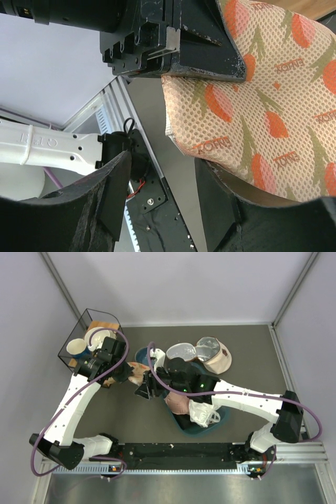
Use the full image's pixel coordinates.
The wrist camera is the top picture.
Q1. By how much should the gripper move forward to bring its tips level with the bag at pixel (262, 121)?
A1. 1.6 centimeters

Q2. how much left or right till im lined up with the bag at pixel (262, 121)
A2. Right: 7.1 centimeters

